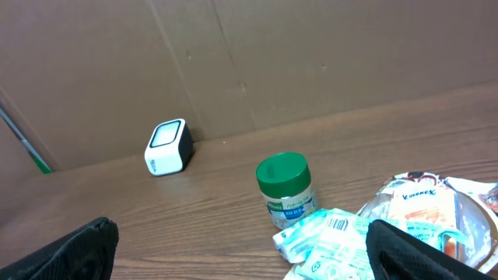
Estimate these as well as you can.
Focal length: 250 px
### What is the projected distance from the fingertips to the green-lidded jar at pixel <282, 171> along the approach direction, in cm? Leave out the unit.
19

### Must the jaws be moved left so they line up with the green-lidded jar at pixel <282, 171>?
No.

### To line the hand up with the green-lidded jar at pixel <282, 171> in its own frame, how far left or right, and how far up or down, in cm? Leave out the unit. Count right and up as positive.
(4, -9)

